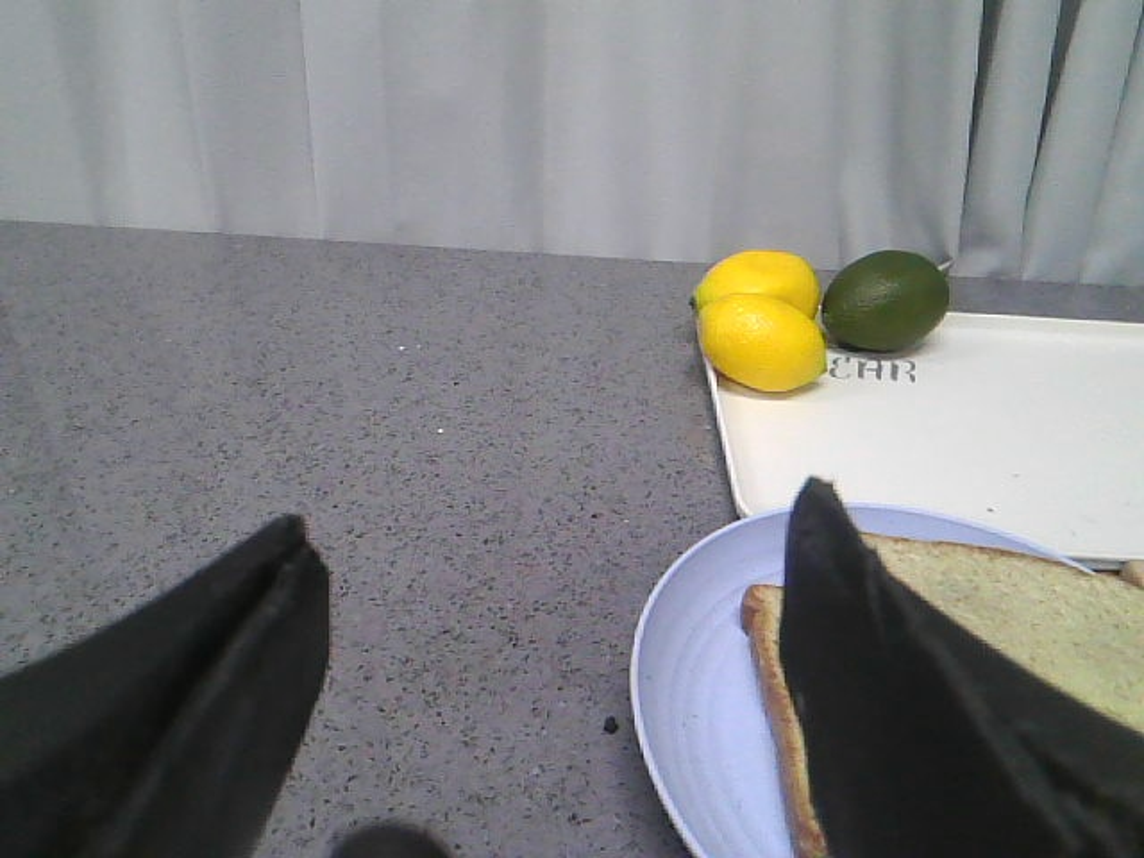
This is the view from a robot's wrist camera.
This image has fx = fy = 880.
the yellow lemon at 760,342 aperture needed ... 7.0 cm
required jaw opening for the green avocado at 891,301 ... 7.6 cm
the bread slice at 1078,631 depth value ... 34.1 cm
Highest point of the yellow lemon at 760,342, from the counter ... 5.8 cm
